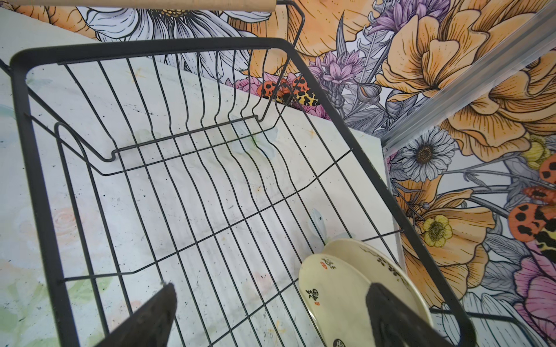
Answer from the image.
how far between the point at (272, 159) and the point at (456, 45)
a. 76.1 cm
b. 37.3 cm
c. 18.3 cm
b
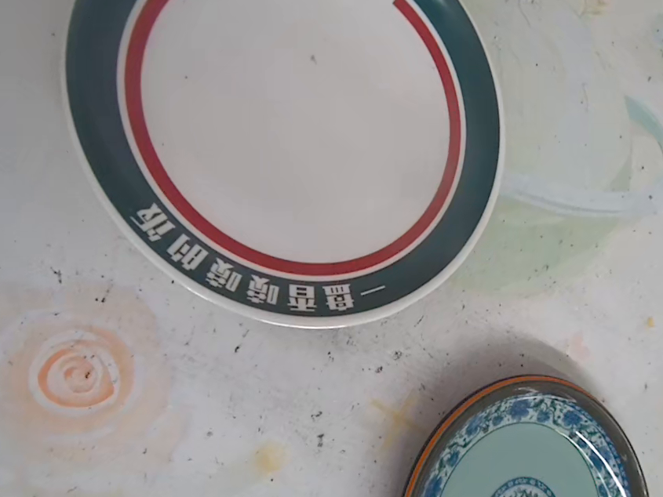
how far between the point at (388, 374) and the point at (391, 212)
a. 21.4 cm
b. 7.7 cm
c. 4.6 cm
d. 12.9 cm
b
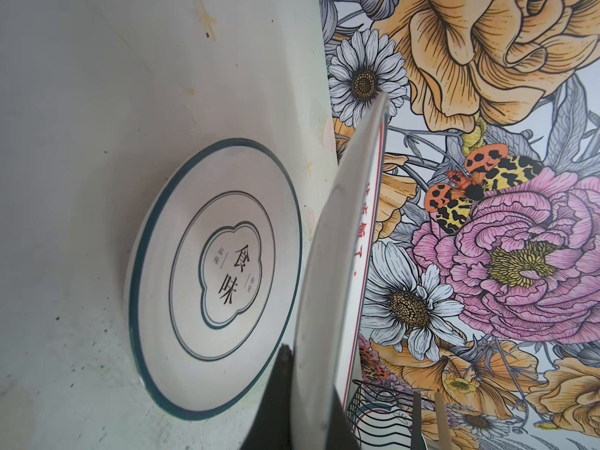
how far between the point at (53, 298) and the point at (352, 245)
a. 7.9 cm
b. 13.6 cm
b
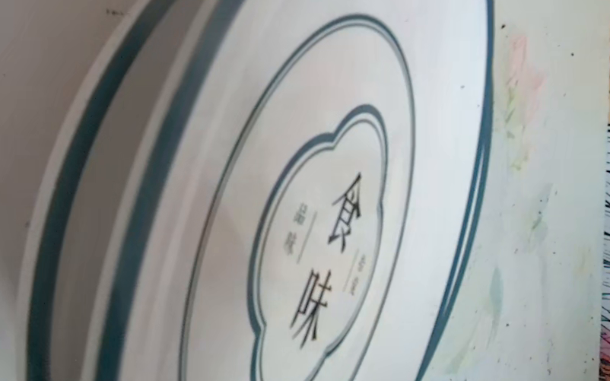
how far between the point at (391, 166) and the point at (590, 274)
a. 14.6 cm
b. 25.0 cm
c. 73.1 cm
d. 42.8 cm
d
